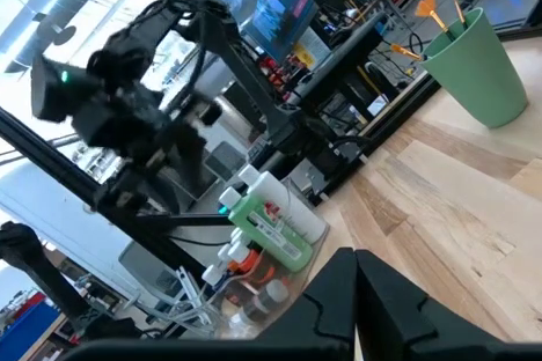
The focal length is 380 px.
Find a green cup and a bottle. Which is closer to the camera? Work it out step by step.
Green cup: pixel (467, 64), depth ≈ 41.0 cm
Bottle: pixel (266, 188), depth ≈ 59.8 cm
Depths: 41.0 < 59.8
Answer: green cup
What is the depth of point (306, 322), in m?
0.065
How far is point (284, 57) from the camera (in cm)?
134.2
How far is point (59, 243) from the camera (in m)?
3.410
